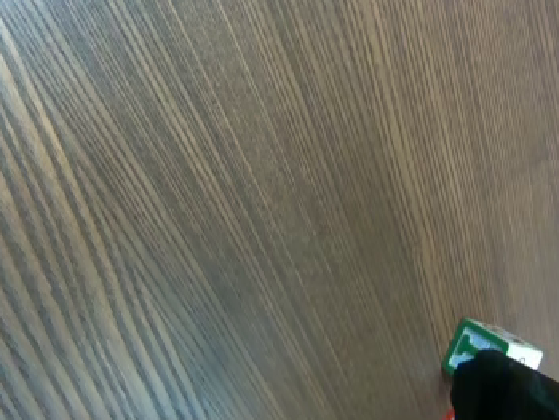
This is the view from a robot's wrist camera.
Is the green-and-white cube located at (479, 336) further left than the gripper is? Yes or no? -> no
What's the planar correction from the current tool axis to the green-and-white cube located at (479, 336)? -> To center the green-and-white cube located at (479, 336) on the tool axis, the gripper moves 5.2 inches right and 4.4 inches down.
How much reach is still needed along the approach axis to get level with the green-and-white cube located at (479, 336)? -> The fingertips would draw level with the green-and-white cube located at (479, 336) after a forward move of 5.3 inches.
